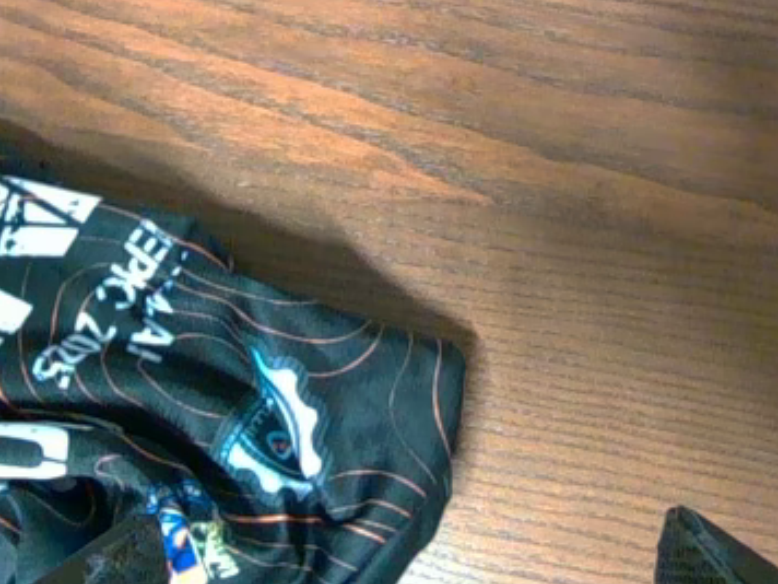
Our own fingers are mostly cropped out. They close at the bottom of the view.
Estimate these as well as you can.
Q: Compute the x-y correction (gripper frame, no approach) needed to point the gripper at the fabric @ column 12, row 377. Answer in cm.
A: left 11.8 cm / down 3.5 cm
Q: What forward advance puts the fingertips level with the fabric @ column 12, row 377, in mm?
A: 111 mm
